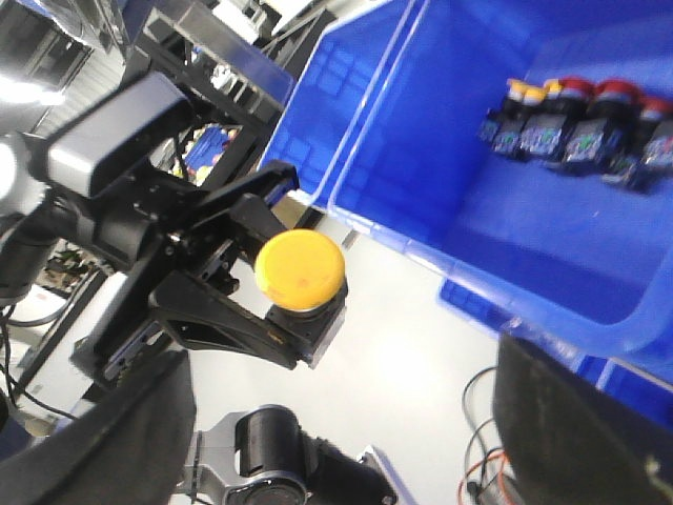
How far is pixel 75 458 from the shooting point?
0.074m

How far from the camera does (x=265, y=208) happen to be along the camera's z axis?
0.932 ft

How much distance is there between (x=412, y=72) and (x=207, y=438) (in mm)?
447

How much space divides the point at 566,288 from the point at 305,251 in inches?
13.10

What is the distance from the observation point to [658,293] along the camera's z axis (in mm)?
222

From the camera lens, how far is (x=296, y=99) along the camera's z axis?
1.040 m

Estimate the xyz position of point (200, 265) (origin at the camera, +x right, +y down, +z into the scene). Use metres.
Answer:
(-0.073, 0.014, 0.286)

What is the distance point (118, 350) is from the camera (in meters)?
0.252

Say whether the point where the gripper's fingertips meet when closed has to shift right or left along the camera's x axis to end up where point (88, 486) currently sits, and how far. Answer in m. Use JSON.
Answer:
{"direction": "left", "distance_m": 0.037}

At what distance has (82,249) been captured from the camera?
30.0cm

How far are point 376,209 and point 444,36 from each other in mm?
214

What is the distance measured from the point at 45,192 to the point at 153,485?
0.868ft

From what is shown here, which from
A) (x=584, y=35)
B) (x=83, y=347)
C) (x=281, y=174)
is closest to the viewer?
(x=83, y=347)

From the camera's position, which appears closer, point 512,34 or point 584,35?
point 584,35

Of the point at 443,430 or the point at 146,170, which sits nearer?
the point at 146,170

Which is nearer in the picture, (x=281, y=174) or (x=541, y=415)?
(x=541, y=415)

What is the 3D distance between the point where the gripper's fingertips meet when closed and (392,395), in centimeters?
178.6

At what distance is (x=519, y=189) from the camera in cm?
56.9

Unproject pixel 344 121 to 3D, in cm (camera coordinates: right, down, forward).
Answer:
(2.3, -24.8, 108.2)

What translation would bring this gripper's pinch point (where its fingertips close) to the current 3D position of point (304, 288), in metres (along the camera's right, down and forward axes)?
(-0.015, -0.012, 0.095)

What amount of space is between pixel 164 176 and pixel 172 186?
0.017 meters

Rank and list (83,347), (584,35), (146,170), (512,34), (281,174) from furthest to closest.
(512,34) > (584,35) > (281,174) > (146,170) > (83,347)

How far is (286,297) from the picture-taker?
0.686 ft

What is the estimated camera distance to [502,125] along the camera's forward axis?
23.38 inches

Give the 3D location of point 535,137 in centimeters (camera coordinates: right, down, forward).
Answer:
(19.2, -9.8, 49.4)

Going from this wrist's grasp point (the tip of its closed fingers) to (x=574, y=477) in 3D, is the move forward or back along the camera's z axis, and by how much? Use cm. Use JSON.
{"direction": "back", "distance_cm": 3.4}

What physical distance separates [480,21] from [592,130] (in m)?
0.247
